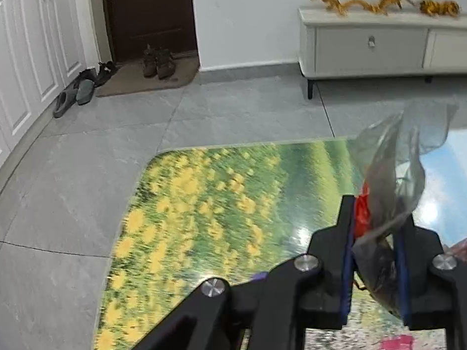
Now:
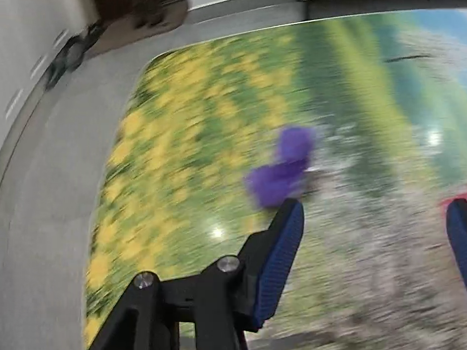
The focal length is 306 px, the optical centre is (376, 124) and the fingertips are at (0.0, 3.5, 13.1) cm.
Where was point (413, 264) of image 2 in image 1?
out of view
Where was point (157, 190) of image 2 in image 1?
[155, 291]
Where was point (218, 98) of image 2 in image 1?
[209, 217]
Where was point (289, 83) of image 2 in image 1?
[271, 213]
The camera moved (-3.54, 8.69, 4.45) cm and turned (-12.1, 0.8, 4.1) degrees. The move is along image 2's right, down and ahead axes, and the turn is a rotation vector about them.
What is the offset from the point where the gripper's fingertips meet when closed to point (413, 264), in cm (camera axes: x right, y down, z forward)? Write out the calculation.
Same point in image 1: out of view, so can't triangulate
Depth by eye ~ 18.9 cm
Right of the camera ~ 2.5 cm
Down from the camera ~ 9.4 cm
Offset = (right, down, depth) - fingertips = (2.5, 9.4, 18.9) - (0.0, 3.5, 13.1) = (2.5, 5.9, 5.8) cm
Would the fingertips close on that exact spot? no
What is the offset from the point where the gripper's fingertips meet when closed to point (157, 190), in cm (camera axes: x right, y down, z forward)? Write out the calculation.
Same point in image 1: (155, 291)
Lens distortion: too large to triangulate
Depth by eye ~ 21.3 cm
Right of the camera ~ -19.1 cm
Down from the camera ~ 5.7 cm
Offset = (right, down, depth) - fingertips = (-19.1, 5.7, 21.3) - (0.0, 3.5, 13.1) = (-19.1, 2.2, 8.2) cm
Would the fingertips close on that exact spot? no
